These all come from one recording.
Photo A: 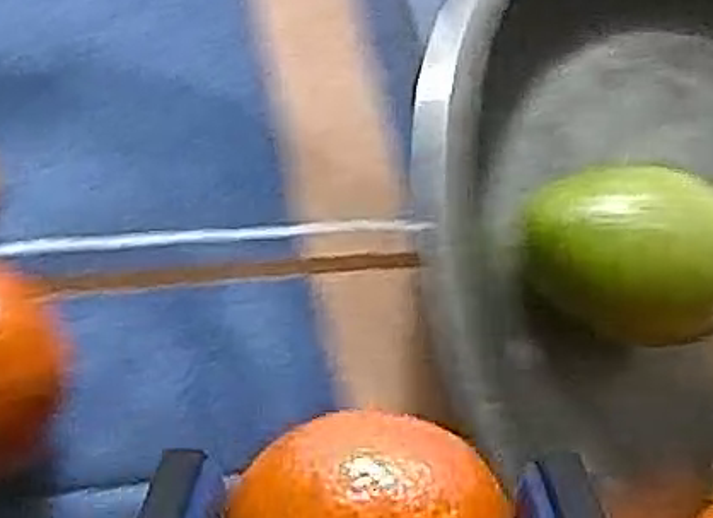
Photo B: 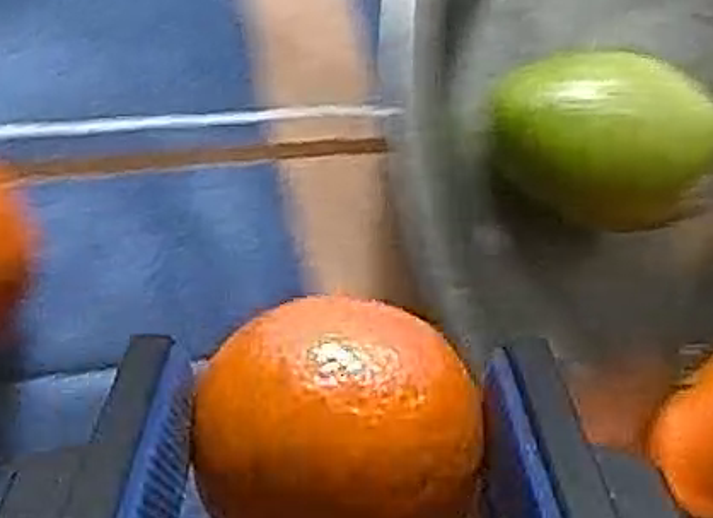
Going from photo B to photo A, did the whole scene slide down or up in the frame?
down
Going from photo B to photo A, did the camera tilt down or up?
up
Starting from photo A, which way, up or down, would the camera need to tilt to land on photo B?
down
